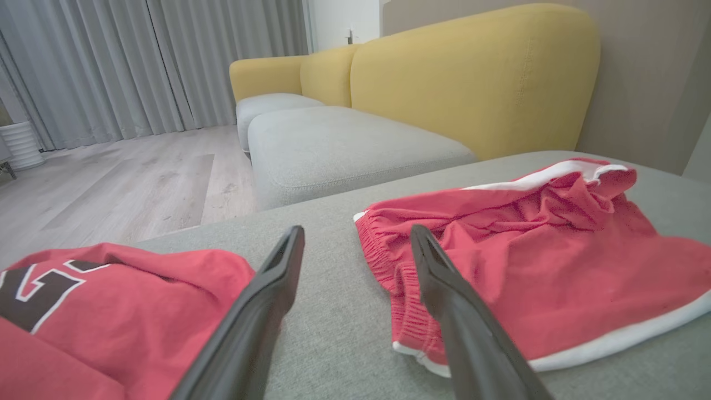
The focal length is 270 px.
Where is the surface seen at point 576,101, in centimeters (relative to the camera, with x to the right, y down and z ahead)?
(58.2, -29.2, 69.7)

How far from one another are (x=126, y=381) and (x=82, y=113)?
378.4cm

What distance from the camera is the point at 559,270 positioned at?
0.207 meters

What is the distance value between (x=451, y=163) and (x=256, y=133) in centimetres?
77.4

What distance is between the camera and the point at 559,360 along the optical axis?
16.3 cm

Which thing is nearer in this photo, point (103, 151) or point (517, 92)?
point (517, 92)

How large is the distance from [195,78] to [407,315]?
361.3cm

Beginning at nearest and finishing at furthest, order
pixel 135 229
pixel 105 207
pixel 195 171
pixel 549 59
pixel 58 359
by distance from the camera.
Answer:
pixel 58 359 → pixel 549 59 → pixel 135 229 → pixel 105 207 → pixel 195 171

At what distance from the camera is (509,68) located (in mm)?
649

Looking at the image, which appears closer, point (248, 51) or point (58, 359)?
point (58, 359)

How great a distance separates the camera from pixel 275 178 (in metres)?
0.619

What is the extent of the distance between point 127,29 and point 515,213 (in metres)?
3.735

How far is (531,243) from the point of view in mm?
221

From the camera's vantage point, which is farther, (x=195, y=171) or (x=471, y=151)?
(x=195, y=171)

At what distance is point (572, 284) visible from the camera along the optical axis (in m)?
0.206

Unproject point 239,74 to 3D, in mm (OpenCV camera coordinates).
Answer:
(-1038, -1233, 2396)

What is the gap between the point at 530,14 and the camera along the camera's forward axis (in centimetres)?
61.1

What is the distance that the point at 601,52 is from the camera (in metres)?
0.705

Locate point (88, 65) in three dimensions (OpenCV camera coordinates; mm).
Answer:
(-2609, -1430, 2498)

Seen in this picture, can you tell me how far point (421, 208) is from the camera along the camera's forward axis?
257 millimetres

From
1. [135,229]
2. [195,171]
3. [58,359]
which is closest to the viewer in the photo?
[58,359]

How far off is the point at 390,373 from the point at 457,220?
146 millimetres

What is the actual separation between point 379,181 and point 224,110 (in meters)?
3.176
